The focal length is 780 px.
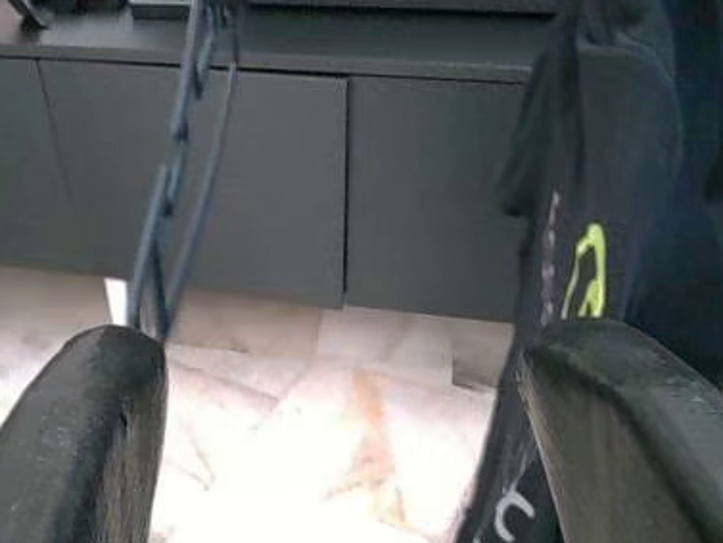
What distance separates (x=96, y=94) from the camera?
94.0cm

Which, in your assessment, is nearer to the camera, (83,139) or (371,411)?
(83,139)

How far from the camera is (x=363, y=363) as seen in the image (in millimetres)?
1282

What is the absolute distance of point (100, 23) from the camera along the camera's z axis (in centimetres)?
97.6

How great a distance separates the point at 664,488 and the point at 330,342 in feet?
4.130

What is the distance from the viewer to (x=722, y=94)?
362mm

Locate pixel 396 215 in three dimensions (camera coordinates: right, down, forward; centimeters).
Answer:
(4.0, -6.8, 97.5)

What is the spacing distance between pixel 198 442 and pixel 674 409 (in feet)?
3.705

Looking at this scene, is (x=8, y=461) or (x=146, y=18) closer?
(x=8, y=461)

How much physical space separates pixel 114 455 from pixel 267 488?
1.056 meters

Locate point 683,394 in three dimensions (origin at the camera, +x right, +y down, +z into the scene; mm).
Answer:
(30, 11, 75)

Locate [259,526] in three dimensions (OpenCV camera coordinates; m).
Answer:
(-0.137, 0.342, 1.028)

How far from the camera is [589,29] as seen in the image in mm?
363

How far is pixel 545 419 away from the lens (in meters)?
0.095

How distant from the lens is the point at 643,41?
34.5 centimetres

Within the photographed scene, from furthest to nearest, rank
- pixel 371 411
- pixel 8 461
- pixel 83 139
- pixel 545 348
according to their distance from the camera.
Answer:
pixel 371 411 → pixel 83 139 → pixel 545 348 → pixel 8 461

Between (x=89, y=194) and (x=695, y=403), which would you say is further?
(x=89, y=194)

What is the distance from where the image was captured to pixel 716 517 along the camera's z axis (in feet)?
0.207

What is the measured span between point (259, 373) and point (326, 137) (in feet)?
1.580

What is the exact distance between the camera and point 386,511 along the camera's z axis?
1.052 m

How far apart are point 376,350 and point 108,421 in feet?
4.086

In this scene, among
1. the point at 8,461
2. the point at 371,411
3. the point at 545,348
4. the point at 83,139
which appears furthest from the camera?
the point at 371,411
